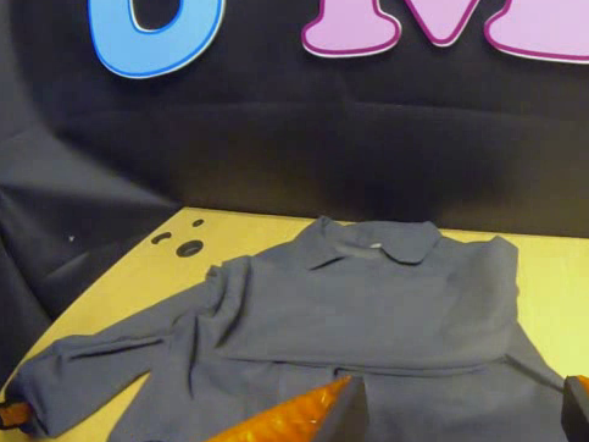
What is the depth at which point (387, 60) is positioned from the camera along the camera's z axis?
1.330ft

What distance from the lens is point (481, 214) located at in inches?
21.18

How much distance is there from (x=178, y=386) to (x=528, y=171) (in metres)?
0.545

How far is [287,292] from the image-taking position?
547 millimetres

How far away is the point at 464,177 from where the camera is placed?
497mm

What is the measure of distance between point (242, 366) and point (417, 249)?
0.320 m

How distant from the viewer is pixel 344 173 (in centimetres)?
58.3

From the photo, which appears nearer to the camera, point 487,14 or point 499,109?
point 487,14

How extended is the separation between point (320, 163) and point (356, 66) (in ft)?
0.628

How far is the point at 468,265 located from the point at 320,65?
0.360m

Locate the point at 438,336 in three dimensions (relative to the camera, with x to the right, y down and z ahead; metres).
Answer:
(0.159, 0.154, 0.416)

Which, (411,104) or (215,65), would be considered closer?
(411,104)

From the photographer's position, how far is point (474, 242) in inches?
20.26

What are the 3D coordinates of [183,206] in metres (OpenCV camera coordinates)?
(-0.256, -0.033, 0.863)

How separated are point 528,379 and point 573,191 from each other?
0.306 m

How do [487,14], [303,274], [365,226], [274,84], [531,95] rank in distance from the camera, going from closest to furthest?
[487,14]
[531,95]
[274,84]
[303,274]
[365,226]

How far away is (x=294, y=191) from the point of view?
662mm

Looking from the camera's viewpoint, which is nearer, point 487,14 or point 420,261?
point 487,14

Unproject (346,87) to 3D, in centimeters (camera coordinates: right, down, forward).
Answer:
(5.4, -18.5, 45.8)

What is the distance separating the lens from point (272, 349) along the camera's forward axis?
456 mm

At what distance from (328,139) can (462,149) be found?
187 mm

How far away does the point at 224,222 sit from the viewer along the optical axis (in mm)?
787

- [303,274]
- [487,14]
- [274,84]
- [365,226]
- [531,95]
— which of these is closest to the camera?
[487,14]
